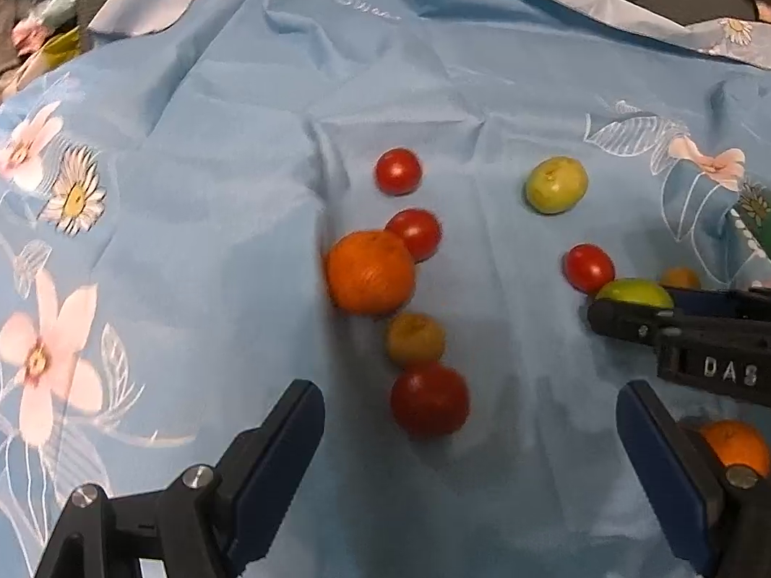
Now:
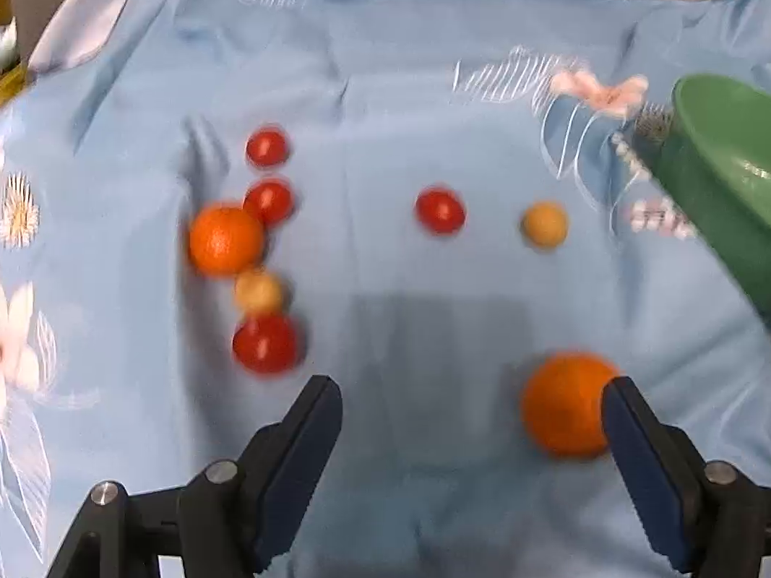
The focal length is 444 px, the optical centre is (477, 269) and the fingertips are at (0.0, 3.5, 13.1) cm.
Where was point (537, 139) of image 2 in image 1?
[657, 201]
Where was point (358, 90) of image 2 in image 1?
[494, 126]
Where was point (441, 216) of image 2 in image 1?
[594, 273]
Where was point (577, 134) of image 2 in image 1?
[696, 202]
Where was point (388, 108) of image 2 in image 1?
[522, 149]
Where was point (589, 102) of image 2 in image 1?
[705, 171]
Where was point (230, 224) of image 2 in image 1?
[386, 256]
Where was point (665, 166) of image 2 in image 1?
out of view
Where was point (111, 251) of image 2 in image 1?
[206, 262]
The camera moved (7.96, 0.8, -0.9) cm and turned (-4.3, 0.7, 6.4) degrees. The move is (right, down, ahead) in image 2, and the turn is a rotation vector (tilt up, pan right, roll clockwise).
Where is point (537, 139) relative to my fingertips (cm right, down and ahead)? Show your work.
Same point in image 1: (657, 201)
Lens distortion: too large to triangulate
Estimated depth: about 31.5 cm
Right of the camera: about 4.4 cm
Down from the camera: about -9.6 cm
Offset = (right, down, depth) - fingertips = (4.4, -9.6, 31.5) - (0.0, 3.5, 13.1) = (4.4, -13.1, 18.4) cm
Between the fingers? no
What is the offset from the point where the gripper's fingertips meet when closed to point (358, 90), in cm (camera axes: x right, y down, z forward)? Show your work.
Same point in image 1: (494, 126)
Lens distortion: too large to triangulate
Estimated depth: about 28.4 cm
Right of the camera: about -8.3 cm
Down from the camera: about -12.5 cm
Offset = (right, down, depth) - fingertips = (-8.3, -12.5, 28.4) - (0.0, 3.5, 13.1) = (-8.3, -16.0, 15.3) cm
Between the fingers? no
